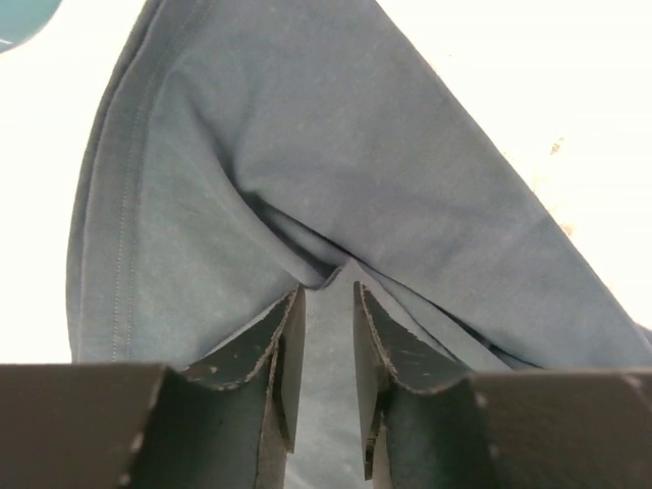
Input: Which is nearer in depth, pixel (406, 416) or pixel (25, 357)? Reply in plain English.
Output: It looks like pixel (406, 416) is nearer.
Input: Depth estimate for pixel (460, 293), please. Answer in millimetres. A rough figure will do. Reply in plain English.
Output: It's roughly 197 millimeters from the lens.
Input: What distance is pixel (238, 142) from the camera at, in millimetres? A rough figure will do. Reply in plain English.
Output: I'd estimate 188 millimeters.
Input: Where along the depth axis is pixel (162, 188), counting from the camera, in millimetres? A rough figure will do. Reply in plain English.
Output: I'd say 192 millimeters.
